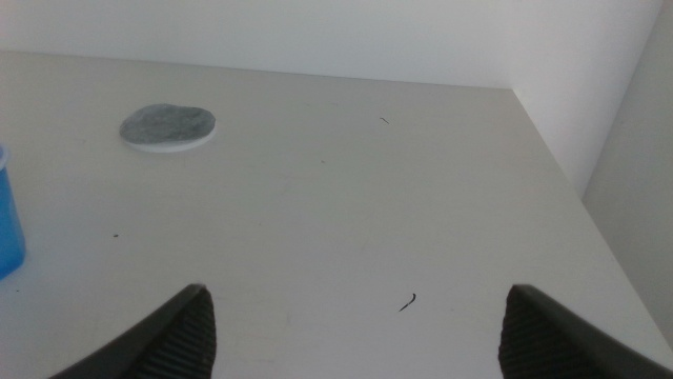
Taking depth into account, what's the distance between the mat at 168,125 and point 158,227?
Approximately 15.8 cm.
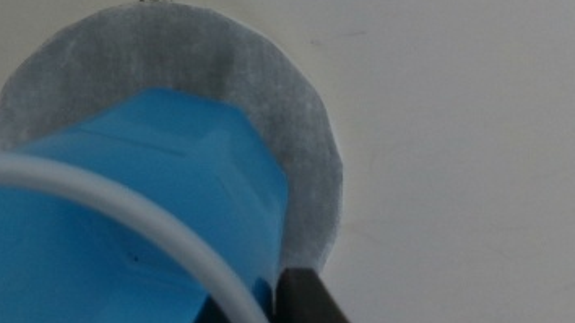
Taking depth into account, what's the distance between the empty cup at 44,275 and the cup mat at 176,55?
Approximately 6.0 cm.
